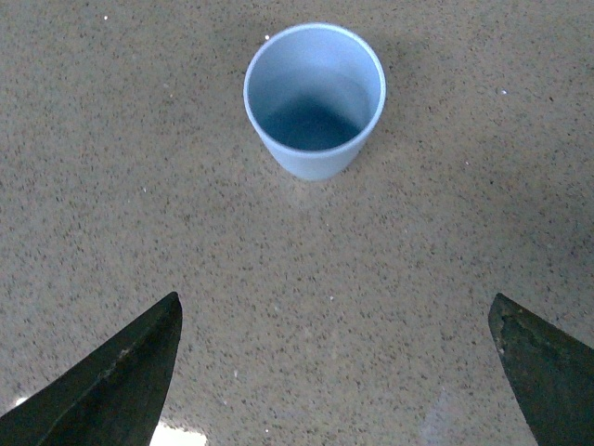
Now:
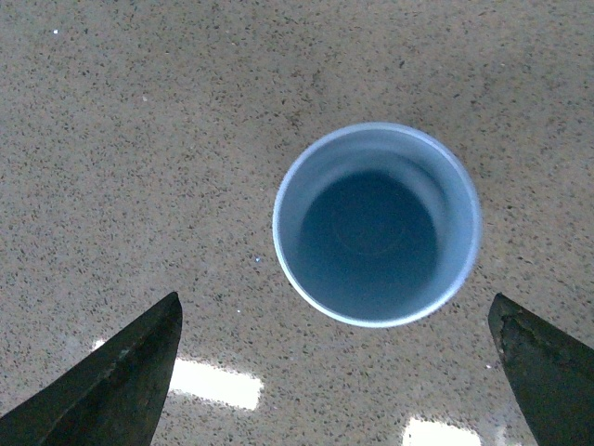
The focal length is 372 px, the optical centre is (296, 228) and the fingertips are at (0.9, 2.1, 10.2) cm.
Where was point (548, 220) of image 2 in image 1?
[448, 150]
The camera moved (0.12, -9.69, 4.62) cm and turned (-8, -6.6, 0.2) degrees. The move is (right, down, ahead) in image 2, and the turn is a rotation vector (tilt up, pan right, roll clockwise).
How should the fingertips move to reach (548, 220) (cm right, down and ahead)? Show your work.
In image 1: (448, 150)
Lens distortion: small
With the camera's turn undone = (448, 150) rotated by (8, 6.6, -0.2) degrees = (508, 87)
Disparity in y = 87 − 220 = -133 px
Pixels from centre = 87 − 228 = -141 px
Depth = (focal length × move down − pixels from centre × move ahead) ÷ disparity = (372 × (-9.69) − (-141) × 4.62) ÷ (-133) = (-3604.68 − (-651.42)) ÷ (-133) = -2953.26 ÷ (-133) = 22.2 cm
Right of the camera ≈ 15.2 cm
Down from the camera ≈ -0.5 cm
From the fingertips = (right, down, depth) − fingertips = (15.2, -0.5, 22.2) − (0.9, 2.1, 10.2) = (14.3, -2.6, 12.0) cm
Between the fingers? no
